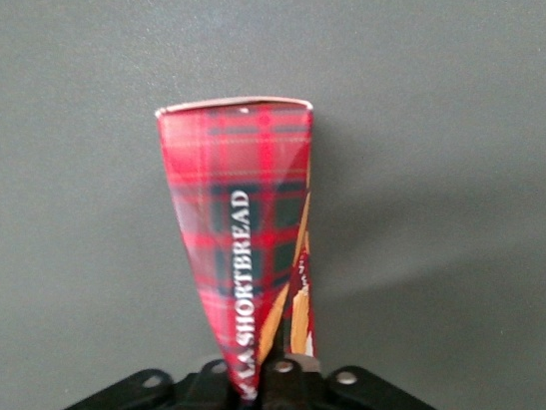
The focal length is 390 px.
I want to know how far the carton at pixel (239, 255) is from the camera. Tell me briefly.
Somewhere near 10.4cm.
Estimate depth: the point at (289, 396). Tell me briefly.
Approximately 9.8cm.
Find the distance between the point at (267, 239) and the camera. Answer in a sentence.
I'd estimate 10.5cm.
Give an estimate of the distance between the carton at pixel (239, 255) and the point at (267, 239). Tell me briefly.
approx 0.9cm
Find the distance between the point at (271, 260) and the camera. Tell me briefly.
Approximately 10.7cm.
